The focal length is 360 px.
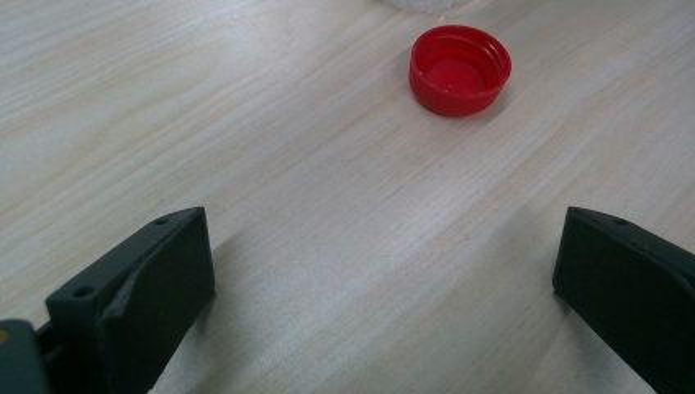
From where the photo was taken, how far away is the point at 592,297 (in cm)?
7.6

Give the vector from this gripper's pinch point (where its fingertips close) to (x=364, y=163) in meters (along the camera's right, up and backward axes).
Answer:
(-0.004, 0.018, 0.000)

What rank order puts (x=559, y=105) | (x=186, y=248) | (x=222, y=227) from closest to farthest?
(x=186, y=248) < (x=222, y=227) < (x=559, y=105)

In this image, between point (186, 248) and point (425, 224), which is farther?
point (425, 224)

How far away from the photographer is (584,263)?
0.251 ft

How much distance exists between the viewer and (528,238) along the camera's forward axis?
4.06 inches

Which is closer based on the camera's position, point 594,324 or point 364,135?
point 594,324

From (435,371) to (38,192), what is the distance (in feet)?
0.417

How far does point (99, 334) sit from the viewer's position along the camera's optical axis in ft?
0.167

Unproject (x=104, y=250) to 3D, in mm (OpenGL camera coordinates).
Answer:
(-70, -15, -101)

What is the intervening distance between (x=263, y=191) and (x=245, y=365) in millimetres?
49

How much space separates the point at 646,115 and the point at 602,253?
0.272ft

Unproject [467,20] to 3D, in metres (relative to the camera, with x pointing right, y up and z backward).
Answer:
(0.049, 0.072, -0.143)

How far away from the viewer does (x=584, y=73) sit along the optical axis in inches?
5.18

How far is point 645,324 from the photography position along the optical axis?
0.064 meters

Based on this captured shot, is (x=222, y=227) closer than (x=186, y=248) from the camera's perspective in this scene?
No

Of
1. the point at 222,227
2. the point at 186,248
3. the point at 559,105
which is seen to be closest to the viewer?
the point at 186,248

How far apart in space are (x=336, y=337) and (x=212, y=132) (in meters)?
0.077

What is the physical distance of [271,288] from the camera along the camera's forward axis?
0.097 m

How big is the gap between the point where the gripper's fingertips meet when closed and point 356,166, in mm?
18

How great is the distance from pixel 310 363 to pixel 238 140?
7.2cm

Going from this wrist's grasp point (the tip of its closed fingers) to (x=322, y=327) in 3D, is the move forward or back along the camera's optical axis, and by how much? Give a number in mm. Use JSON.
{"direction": "back", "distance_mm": 21}

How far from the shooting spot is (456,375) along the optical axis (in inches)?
3.45

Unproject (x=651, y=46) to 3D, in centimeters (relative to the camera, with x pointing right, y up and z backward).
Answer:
(11.8, 5.9, -13.8)

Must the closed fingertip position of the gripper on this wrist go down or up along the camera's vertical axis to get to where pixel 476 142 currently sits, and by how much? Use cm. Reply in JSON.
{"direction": "up", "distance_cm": 2.6}

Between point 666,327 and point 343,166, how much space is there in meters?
0.083

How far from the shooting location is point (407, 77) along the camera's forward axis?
0.426ft
